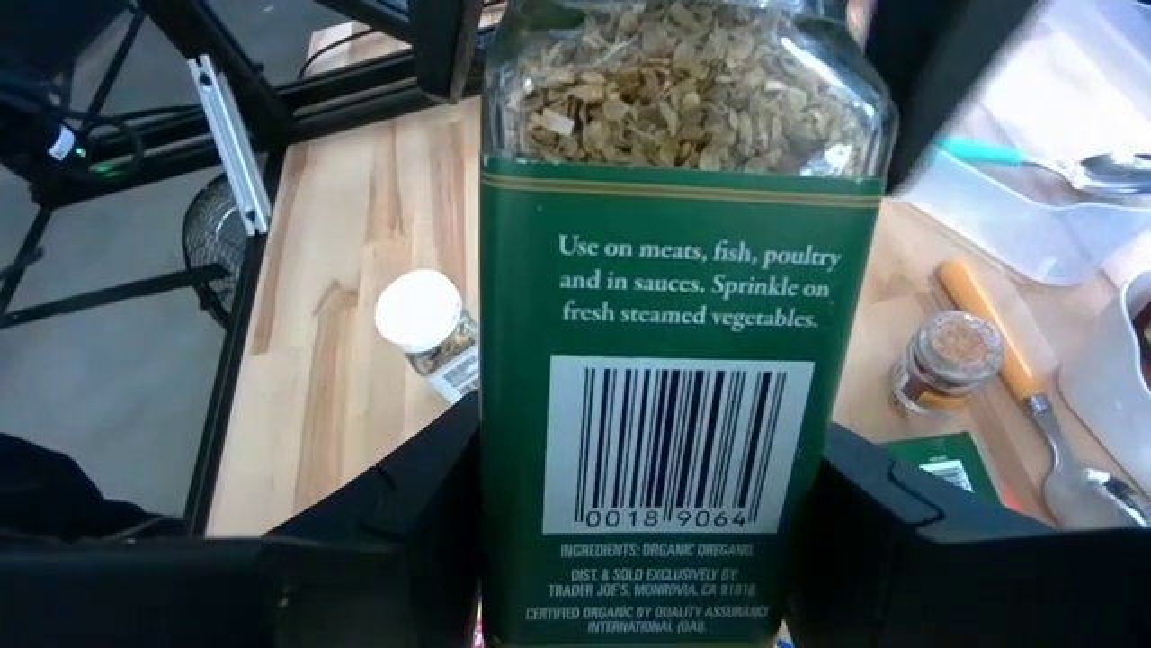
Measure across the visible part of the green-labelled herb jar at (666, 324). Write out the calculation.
Real size: about 4.1 cm
Opposite edges: (481, 324), (851, 324)
Apparent size = 851 - 481 = 370 px
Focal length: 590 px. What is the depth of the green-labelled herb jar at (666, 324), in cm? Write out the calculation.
Distance from the camera = focal length * real size / apparent size = 590 * 4.1 / 370 = 6.5 cm
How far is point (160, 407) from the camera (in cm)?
152.2
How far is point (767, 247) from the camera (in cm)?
6.0
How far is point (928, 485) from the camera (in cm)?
7.0
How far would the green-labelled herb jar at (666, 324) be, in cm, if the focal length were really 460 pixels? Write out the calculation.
Distance from the camera = focal length * real size / apparent size = 460 * 4.1 / 370 = 5.1 cm
